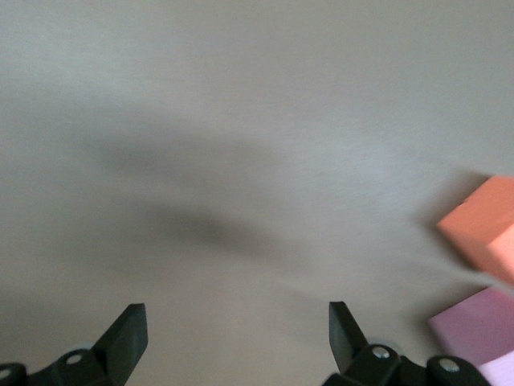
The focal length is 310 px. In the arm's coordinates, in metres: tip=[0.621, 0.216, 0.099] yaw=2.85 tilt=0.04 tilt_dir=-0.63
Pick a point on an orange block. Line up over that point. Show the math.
Orange block: pixel (479, 225)
Spot straight below the gripper: (249, 252)
Error right in the image ~ 0.170 m
Error up in the image ~ 0.028 m
Image right, in the arm's axes = (cos(yaw), sin(yaw)) = (cos(2.85), sin(2.85)) = (-0.958, 0.287)
Image up, in the arm's axes = (-sin(yaw), cos(yaw)) = (-0.287, -0.958)
Move = error right * image right + error up * image up = 0.170 * (-0.958, 0.287) + 0.028 * (-0.287, -0.958) = (-0.171, 0.022) m
Target = tip + move = (0.621, 0.216) + (-0.171, 0.022) = (0.450, 0.238) m
Length of the move = sqrt((-0.171)**2 + 0.022**2) = 0.172 m
Lined up before moving (within 0.02 m)? 0.172 >= 0.02, so no
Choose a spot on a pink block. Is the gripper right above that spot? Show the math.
Pink block: pixel (474, 330)
Spot straight below the gripper: (249, 252)
Error right in the image ~ 0.174 m
Error up in the image ~ -0.055 m
Image right, in the arm's axes = (cos(yaw), sin(yaw)) = (cos(2.85), sin(2.85)) = (-0.958, 0.287)
Image up, in the arm's axes = (-sin(yaw), cos(yaw)) = (-0.287, -0.958)
Move = error right * image right + error up * image up = 0.174 * (-0.958, 0.287) + (-0.055) * (-0.287, -0.958) = (-0.151, 0.103) m
Target = tip + move = (0.621, 0.216) + (-0.151, 0.103) = (0.470, 0.319) m
Length of the move = sqrt((-0.151)**2 + 0.103**2) = 0.183 m
Lined up (within 0.02 m)? 0.183 >= 0.02, so no
